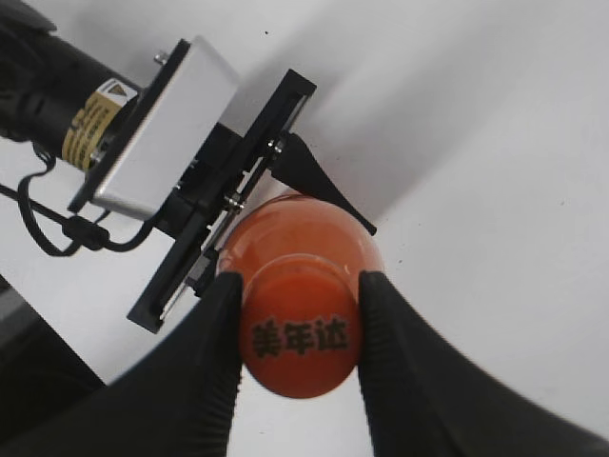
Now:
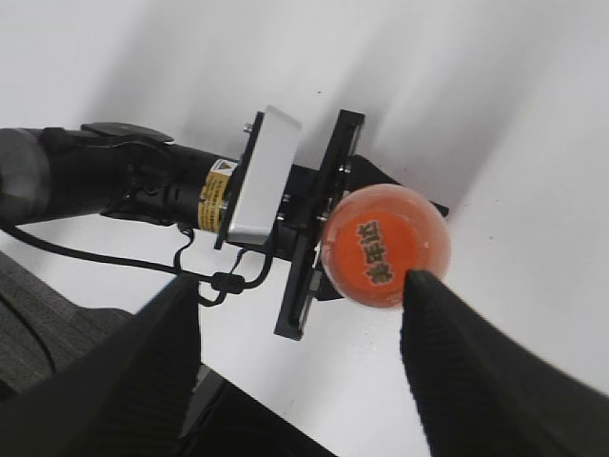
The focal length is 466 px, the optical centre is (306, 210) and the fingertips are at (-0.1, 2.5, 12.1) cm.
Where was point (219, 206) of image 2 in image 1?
[96, 143]
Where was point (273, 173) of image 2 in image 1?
[184, 136]
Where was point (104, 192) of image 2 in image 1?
out of view
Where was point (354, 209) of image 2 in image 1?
[278, 228]
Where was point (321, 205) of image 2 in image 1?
[233, 181]
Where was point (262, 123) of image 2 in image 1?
[184, 57]
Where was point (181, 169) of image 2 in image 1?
[53, 77]
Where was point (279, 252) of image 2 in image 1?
[163, 224]
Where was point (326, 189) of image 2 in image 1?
[246, 165]
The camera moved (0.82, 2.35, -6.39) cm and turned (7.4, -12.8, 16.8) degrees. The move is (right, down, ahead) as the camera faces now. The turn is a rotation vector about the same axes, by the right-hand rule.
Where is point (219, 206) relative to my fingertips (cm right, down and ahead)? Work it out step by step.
Match in image 1: (96, 143)
Lens distortion: small
Without the rotation = (96, 143) rotated by (-7.4, 12.8, -16.8) degrees = (210, 250)
Parallax in y = 250 − 206 = 44 px
Pixels from centre = 250 − 210 = 40 px
Depth = (focal length × move down − pixels from centre × move ahead) / parallax = (466 × 2.35 − 40 × (-6.39)) / 44 = (1095.1 − (-255.6)) / 44 = 1350.7 / 44 = 30.7 cm
Right of the camera = (x − centre x) × depth / focal length = (219 − 306) × 30.7 / 466 = -5.7 cm
Down from the camera = (y − centre y) × depth / focal length = (206 − 210) × 30.7 / 466 = -0.3 cm
From the fingertips = (right, down, depth) − fingertips = (-5.7, -0.3, 30.7) − (-0.1, 2.5, 12.1) = (-5.6, -2.8, 18.6) cm
If I closed now, would that point be between the fingertips? no
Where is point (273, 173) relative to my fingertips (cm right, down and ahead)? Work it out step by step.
Match in image 1: (184, 136)
Lens distortion: small
Without the rotation = (184, 136) rotated by (-7.4, 12.8, -16.8) degrees = (283, 220)
Parallax in y = 220 − 173 = 47 px
Pixels from centre = 220 − 210 = 10 px
Depth = (focal length × move down − pixels from centre × move ahead) / parallax = (466 × 2.35 − 10 × (-6.39)) / 47 = (1095.1 − (-63.9)) / 47 = 1159 / 47 = 24.7 cm
Right of the camera = (x − centre x) × depth / focal length = (273 − 306) × 24.7 / 466 = -1.7 cm
Down from the camera = (y − centre y) × depth / focal length = (173 − 210) × 24.7 / 466 = -2.0 cm
From the fingertips = (right, down, depth) − fingertips = (-1.7, -2.0, 24.7) − (-0.1, 2.5, 12.1) = (-1.6, -4.5, 12.6) cm
If I closed now, would that point be between the fingertips? no
